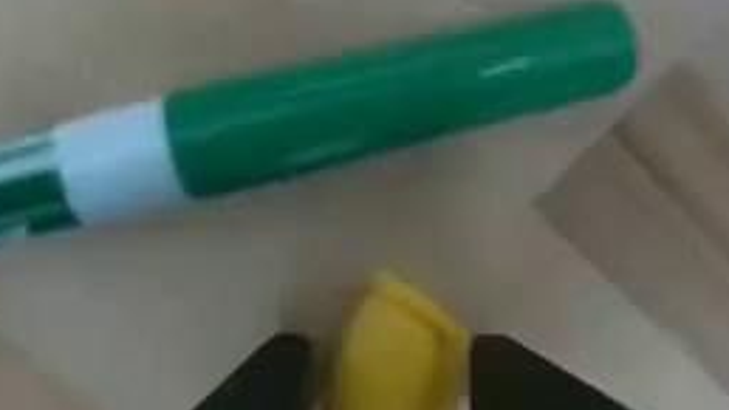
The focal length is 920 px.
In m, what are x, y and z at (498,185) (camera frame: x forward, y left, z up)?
(0.104, -0.015, 0.002)

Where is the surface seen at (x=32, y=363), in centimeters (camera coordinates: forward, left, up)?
(10.4, 3.9, -1.8)

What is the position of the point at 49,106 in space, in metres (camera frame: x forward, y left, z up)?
(0.095, 0.034, 0.011)

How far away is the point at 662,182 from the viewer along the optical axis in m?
0.106

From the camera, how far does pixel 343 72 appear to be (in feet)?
0.299

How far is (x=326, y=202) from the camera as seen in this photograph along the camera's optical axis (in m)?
0.102

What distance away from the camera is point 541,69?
0.303ft

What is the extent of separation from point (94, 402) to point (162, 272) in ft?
0.061

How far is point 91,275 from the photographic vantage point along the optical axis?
4.00 inches

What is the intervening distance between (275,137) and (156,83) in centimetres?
1.6

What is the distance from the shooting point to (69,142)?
0.089m

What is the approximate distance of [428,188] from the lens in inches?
4.05

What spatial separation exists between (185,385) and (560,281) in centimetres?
4.6

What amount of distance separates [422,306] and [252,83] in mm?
33

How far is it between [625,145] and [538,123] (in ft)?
0.034

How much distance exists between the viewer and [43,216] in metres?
0.089

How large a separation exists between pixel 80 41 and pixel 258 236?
28 millimetres

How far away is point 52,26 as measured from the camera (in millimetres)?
93

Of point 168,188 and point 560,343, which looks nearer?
point 168,188

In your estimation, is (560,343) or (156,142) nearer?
(156,142)

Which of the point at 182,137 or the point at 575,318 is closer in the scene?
the point at 182,137
